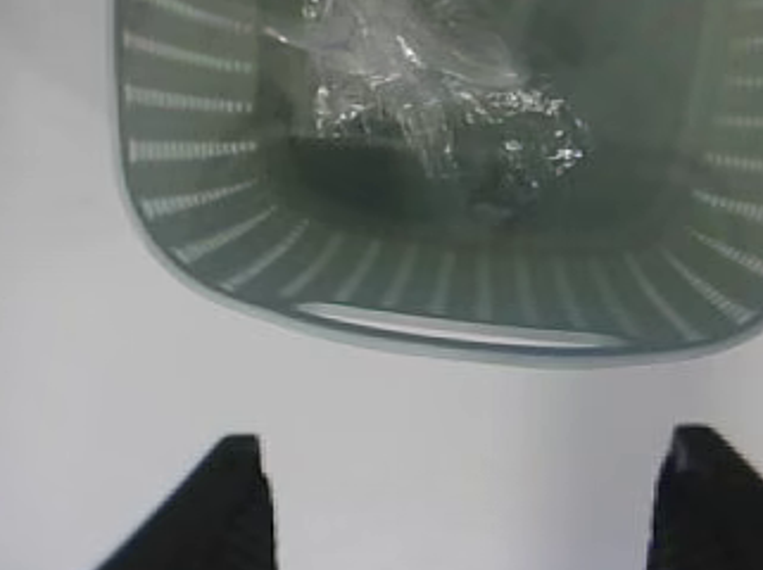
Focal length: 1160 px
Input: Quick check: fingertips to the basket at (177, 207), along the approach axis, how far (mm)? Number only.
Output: 132
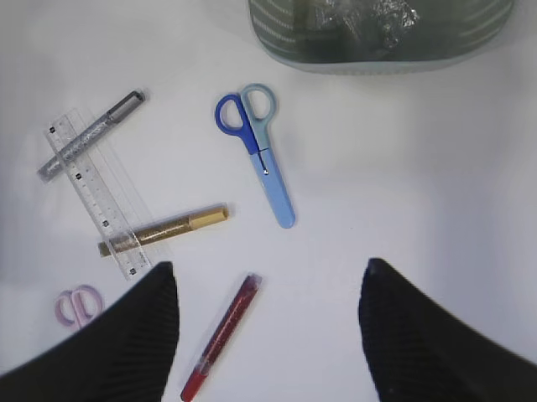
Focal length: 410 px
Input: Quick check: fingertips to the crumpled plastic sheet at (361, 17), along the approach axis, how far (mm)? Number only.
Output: 228
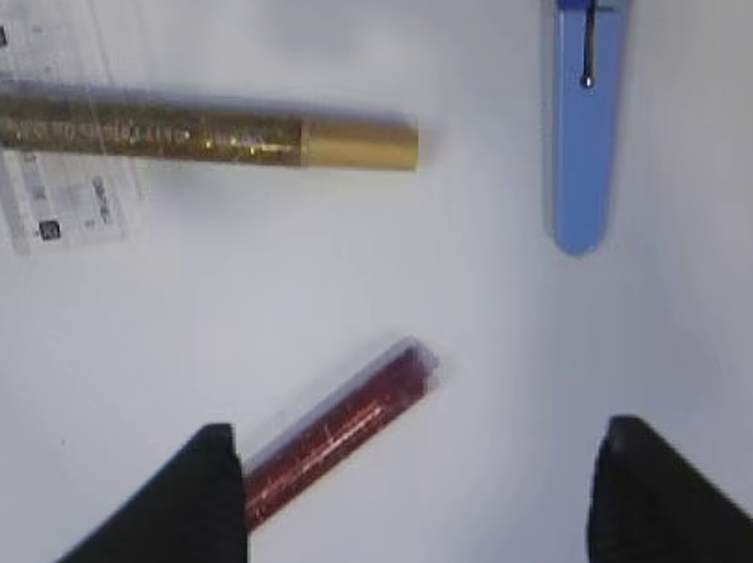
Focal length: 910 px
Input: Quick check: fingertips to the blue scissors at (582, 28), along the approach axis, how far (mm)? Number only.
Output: 155
